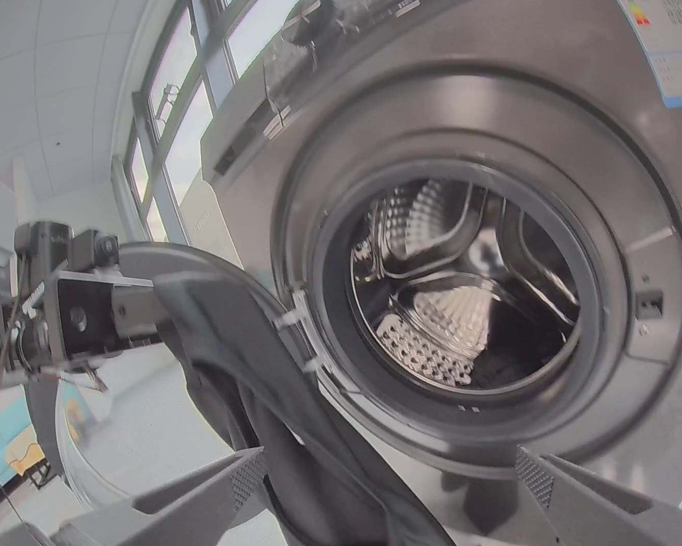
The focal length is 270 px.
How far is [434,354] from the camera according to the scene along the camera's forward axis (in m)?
0.550

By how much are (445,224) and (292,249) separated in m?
0.309

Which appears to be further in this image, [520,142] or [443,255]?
[443,255]

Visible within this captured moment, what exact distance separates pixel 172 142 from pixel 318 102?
256.3 centimetres

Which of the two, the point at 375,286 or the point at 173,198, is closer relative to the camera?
the point at 375,286

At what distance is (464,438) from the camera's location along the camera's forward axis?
10.29 inches

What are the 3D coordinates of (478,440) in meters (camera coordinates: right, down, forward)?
(0.160, 0.197, 0.248)

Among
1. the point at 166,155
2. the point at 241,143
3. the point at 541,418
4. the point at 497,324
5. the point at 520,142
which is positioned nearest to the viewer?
the point at 520,142

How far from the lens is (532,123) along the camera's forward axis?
147 mm

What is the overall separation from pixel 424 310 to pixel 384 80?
0.491m

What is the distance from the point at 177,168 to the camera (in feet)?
7.055

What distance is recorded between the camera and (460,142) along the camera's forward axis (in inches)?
7.32

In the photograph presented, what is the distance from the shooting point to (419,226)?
0.544 m

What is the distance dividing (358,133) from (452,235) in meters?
0.320

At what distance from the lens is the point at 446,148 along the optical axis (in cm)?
19.3

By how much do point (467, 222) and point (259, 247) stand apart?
1.189 ft

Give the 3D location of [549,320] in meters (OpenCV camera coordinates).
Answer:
(0.393, 0.079, 0.403)

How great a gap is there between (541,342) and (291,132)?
21.59 inches

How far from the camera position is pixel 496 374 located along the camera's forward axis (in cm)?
35.8

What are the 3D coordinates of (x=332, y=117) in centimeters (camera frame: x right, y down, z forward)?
(-1.2, -15.1, 24.6)

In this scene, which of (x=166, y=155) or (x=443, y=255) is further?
(x=166, y=155)

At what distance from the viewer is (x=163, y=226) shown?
2.441 meters

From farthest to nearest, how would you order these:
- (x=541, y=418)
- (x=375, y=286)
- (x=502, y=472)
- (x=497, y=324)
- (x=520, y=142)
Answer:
(x=375, y=286)
(x=497, y=324)
(x=502, y=472)
(x=541, y=418)
(x=520, y=142)
